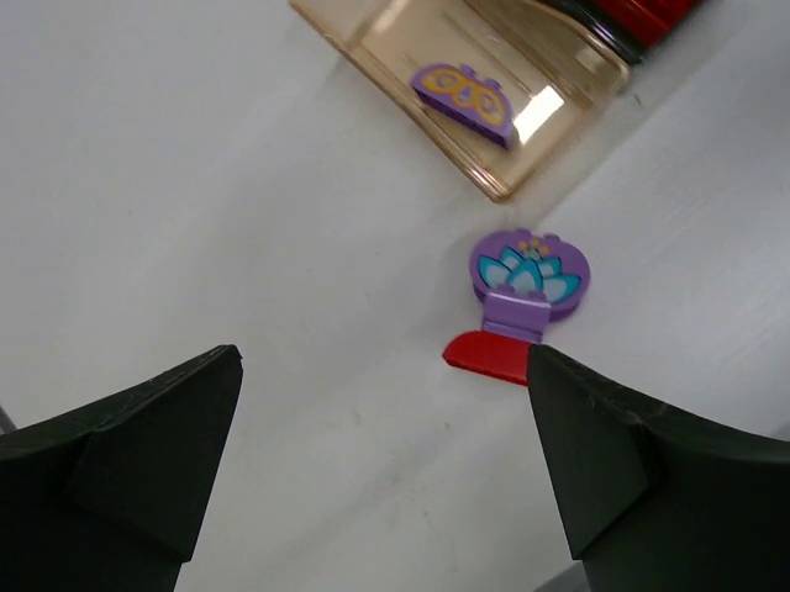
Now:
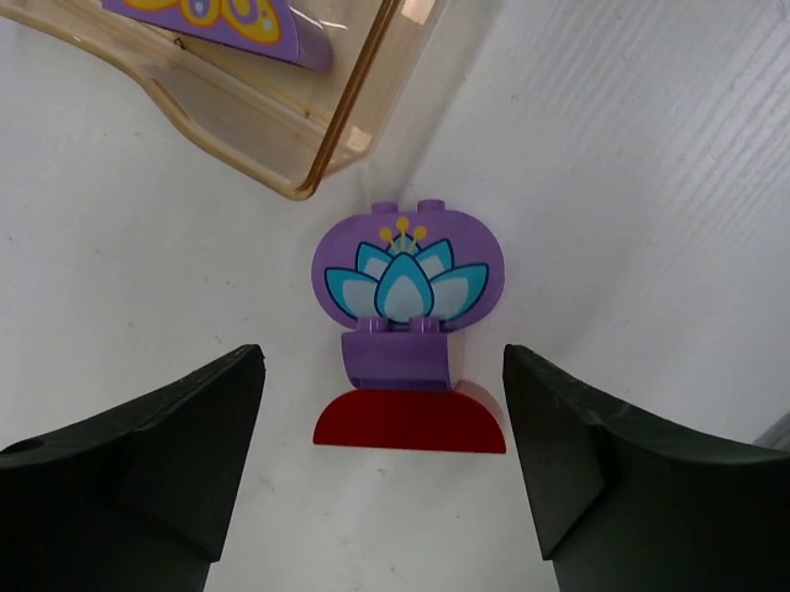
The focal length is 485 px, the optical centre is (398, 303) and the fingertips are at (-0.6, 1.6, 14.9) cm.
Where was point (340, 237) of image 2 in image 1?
[492, 240]
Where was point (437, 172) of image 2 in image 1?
[557, 222]
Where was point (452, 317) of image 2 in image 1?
[552, 302]
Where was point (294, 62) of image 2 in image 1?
[503, 138]
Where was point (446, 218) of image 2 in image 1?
[561, 246]
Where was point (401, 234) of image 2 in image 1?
[532, 248]
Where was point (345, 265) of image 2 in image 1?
[492, 256]
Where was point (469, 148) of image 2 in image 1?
[581, 213]
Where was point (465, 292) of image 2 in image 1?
[563, 290]
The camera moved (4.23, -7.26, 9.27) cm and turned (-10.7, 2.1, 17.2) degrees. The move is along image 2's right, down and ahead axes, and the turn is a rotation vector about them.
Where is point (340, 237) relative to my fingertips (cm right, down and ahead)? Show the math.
Match in image 1: (492, 240)
Lens distortion: small
With the camera's turn undone = (492, 240) rotated by (10.7, -2.1, -17.2) degrees = (440, 123)
Parallax in y = 123 - 237 = -114 px
Pixels from centre = 123 - 303 = -180 px
Depth = (focal length * move down - pixels from centre * move ahead) / parallax = (485 * (-7.26) - (-180) * 9.27) / (-114) = (-3521.1 - (-1668.6)) / (-114) = -1852.5 / (-114) = 16.2 cm
Right of the camera = (x - centre x) * depth / focal length = (340 - 398) * 16.2 / 485 = -1.9 cm
Down from the camera = (y - centre y) * depth / focal length = (237 - 303) * 16.2 / 485 = -2.2 cm
Offset = (right, down, depth) - fingertips = (-1.9, -2.2, 16.2) - (-0.6, 1.6, 14.9) = (-1.3, -3.8, 1.3) cm
Is that point where the fingertips would close? no
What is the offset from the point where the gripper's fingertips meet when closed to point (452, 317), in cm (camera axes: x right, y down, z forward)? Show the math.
Match in image 1: (552, 302)
Lens distortion: small
With the camera's turn undone = (552, 302) rotated by (10.7, -2.1, -17.2) degrees = (516, 168)
Parallax in y = 168 - 317 = -149 px
Pixels from centre = 168 - 303 = -135 px
Depth = (focal length * move down - pixels from centre * move ahead) / parallax = (485 * (-7.26) - (-135) * 9.27) / (-149) = (-3521.1 - (-1251.45)) / (-149) = -2269.65 / (-149) = 15.2 cm
Right of the camera = (x - centre x) * depth / focal length = (452 - 398) * 15.2 / 485 = 1.7 cm
Down from the camera = (y - centre y) * depth / focal length = (317 - 303) * 15.2 / 485 = 0.4 cm
Offset = (right, down, depth) - fingertips = (1.7, 0.4, 15.2) - (-0.6, 1.6, 14.9) = (2.3, -1.2, 0.3) cm
Is that point where the fingertips would close? maybe
